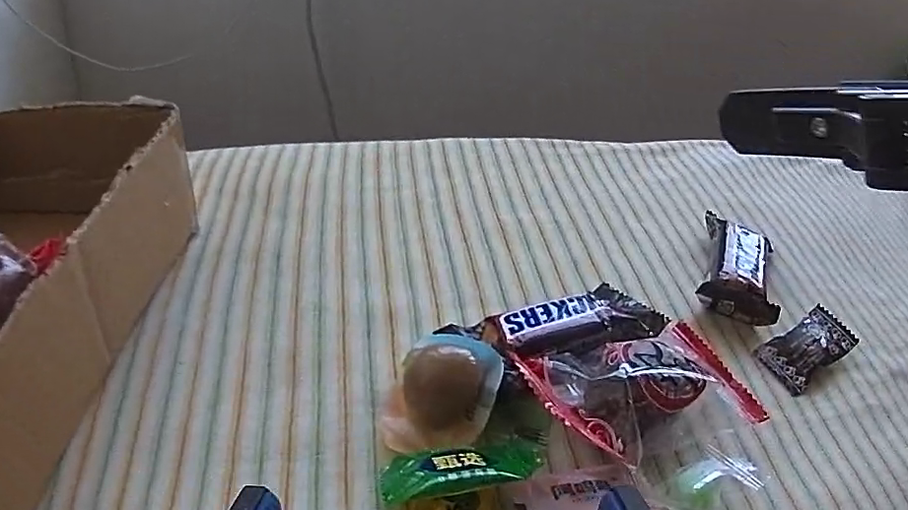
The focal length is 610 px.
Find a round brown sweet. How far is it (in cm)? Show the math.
Location: (443, 380)
Endpoints: (437, 343), (447, 426)
Size in pixels = sqrt((447 - 437)^2 + (426 - 343)^2) = 84 px
Actual size ≈ 2.7 cm
Depth = focal length * actual size / size in pixels = 610 * 2.7 / 84 = 19.6 cm
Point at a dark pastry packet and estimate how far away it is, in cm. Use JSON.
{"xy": [815, 340], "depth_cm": 23.2}
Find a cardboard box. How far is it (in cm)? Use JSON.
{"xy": [98, 175], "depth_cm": 26.5}
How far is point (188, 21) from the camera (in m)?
0.552
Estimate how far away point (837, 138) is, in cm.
11.8
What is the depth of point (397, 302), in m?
0.245
